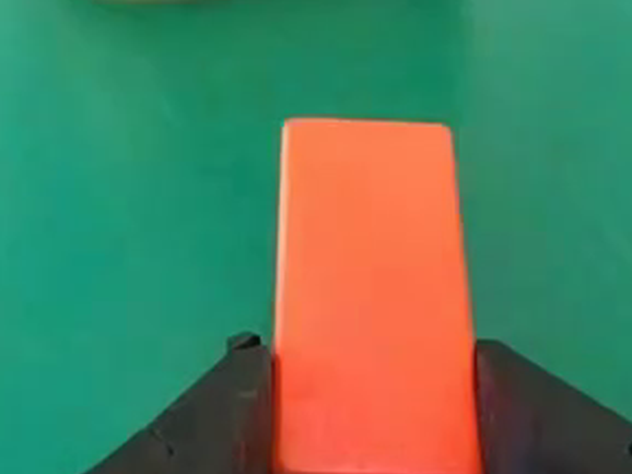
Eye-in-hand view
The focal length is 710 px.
Q1. How far back is the point at (525, 9) relative to the red bar near (368, 304), as seen by the camera?
A1. Approx. 6.7cm

Q2. What's the distance to the point at (611, 116) from the camera position?
A2. Approx. 15.4cm

Q3. What's the camera depth reading for the point at (630, 38)?
A3. Approx. 16.6cm

Q4. I need to know which of the point at (475, 9) and the point at (431, 317) is farther from the camera.
A4. The point at (475, 9)

Q5. Tell me the distance between the camera and the point at (173, 435).
A5. Approx. 7.2cm

